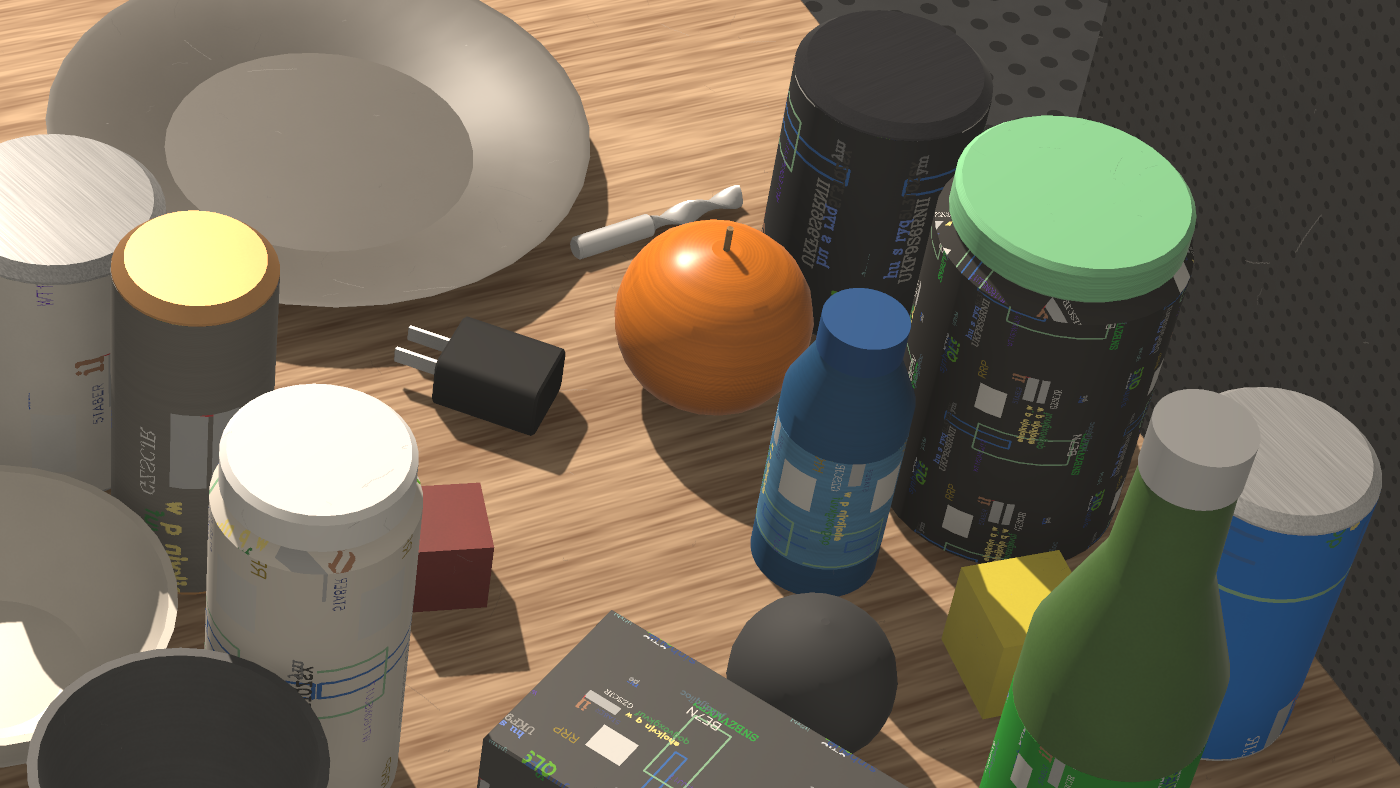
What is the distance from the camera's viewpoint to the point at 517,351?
1133 millimetres

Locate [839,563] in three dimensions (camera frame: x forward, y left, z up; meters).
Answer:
(1.084, -0.049, -0.059)

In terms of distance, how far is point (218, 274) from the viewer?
38.50 inches

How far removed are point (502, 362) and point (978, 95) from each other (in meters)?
0.199

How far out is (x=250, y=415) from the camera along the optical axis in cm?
91.5

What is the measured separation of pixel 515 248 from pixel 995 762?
33.5 cm

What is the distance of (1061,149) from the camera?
1.060 m

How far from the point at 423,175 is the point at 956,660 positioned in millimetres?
303

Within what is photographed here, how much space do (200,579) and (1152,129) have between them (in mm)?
754

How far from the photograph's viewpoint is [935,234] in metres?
1.053

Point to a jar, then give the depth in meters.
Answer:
[1040, 335], 1.032 meters

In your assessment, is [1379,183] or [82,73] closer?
[82,73]

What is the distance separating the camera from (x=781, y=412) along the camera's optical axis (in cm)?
105.7

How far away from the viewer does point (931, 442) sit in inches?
42.80

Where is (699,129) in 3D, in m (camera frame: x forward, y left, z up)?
(1.273, 0.000, 0.108)

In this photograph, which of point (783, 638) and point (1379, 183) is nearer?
point (783, 638)

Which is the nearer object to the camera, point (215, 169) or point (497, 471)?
point (497, 471)

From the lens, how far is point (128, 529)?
102.7 centimetres
